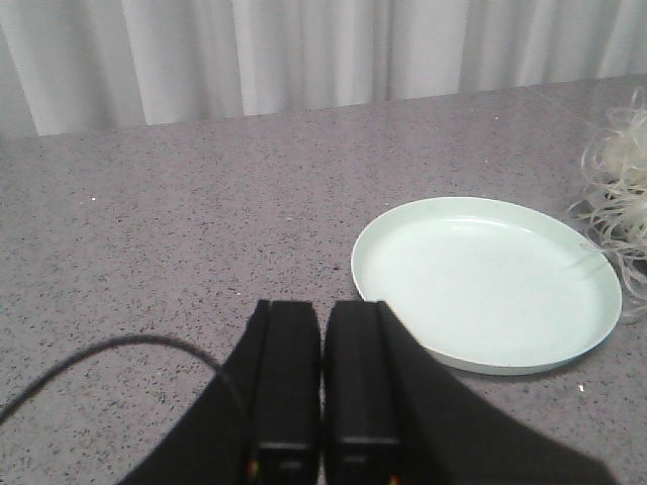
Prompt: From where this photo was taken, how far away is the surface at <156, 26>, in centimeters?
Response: Close to 59.5 centimetres.

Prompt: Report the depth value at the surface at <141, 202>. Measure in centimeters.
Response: About 49.2 centimetres from the camera.

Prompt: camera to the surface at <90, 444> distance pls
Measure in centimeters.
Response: Somewhere near 27.7 centimetres.

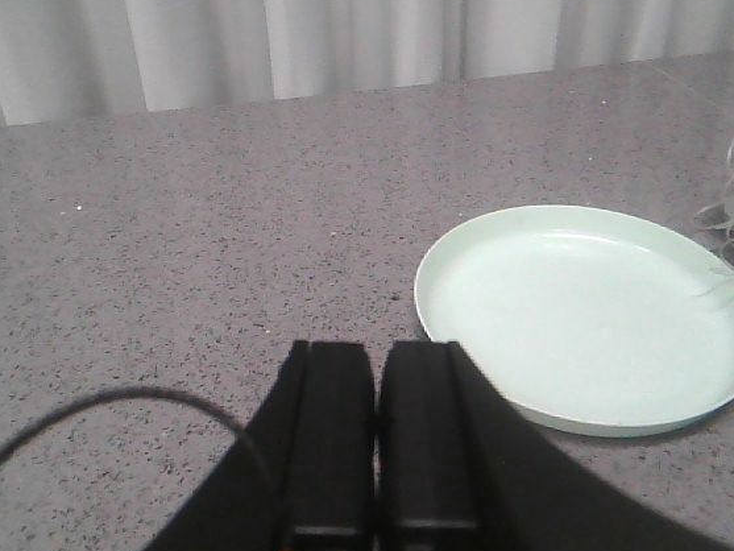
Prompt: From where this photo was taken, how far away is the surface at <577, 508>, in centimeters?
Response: Close to 6.9 centimetres.

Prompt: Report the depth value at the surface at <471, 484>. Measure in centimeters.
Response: About 8.4 centimetres from the camera.

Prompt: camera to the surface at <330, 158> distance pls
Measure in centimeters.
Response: Somewhere near 55.6 centimetres.

